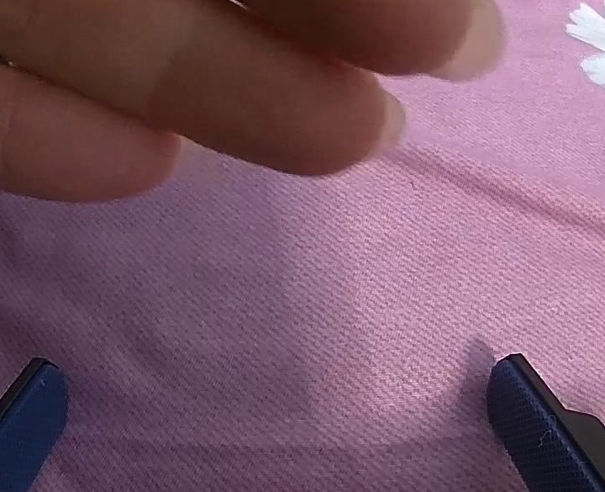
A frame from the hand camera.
camera distance difference the spot at (481, 128) vs the spot at (202, 321) (meters) = 0.039
Distance (the spot at (6, 415), the spot at (102, 327)) (meters) = 0.042
Euclidean distance the spot at (210, 391) to the spot at (187, 192) (meters) = 0.059
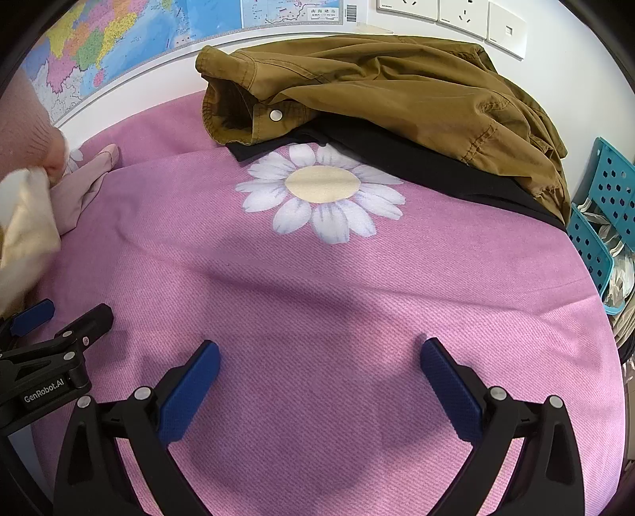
Distance (the spot at (408, 172), the spot at (412, 218)) (meters) = 0.052
Euclidean distance the spot at (140, 321) to the spot at (287, 103) (meters) = 0.228
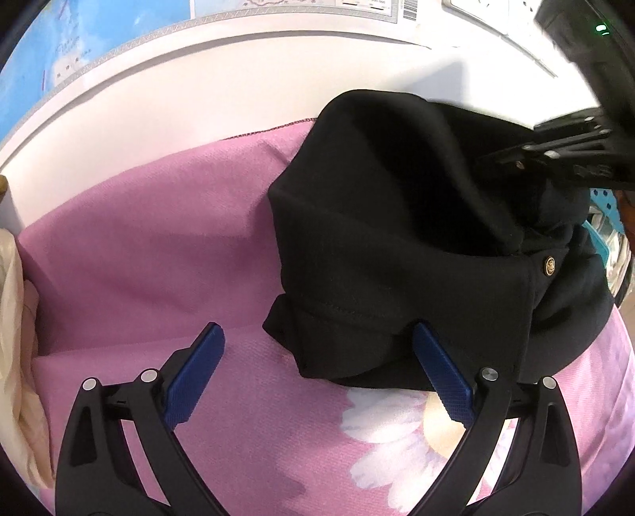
Distance (the spot at (147, 380), the spot at (176, 371)) (meters) = 0.012
Euclidean distance the spot at (447, 166) to the spot at (140, 92) (meters) = 0.194
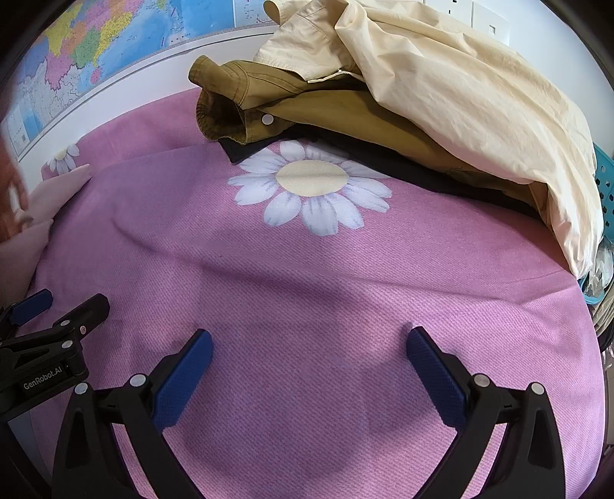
Distance (the spot at (375, 361), the spot at (134, 211)) (meters) = 0.242
Euclidean distance the spot at (393, 460) to the spot at (420, 111) (meters) = 0.199
